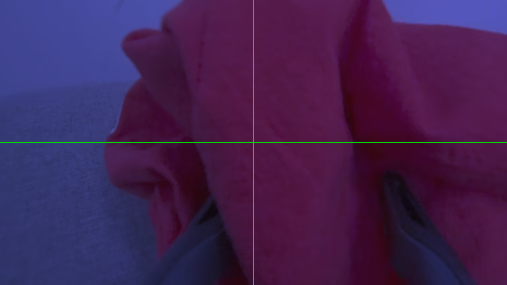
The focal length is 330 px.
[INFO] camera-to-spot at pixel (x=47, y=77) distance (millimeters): 355
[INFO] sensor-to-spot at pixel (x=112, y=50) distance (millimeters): 361
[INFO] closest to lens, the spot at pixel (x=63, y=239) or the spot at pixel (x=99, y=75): spot at pixel (x=63, y=239)
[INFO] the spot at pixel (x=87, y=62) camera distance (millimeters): 359
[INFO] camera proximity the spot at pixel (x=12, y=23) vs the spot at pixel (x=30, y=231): spot at pixel (x=30, y=231)
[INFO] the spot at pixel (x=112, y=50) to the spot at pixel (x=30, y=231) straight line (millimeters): 265
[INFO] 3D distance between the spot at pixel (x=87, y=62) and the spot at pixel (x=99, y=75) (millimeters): 17
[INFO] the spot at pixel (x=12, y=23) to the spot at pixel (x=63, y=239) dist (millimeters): 263
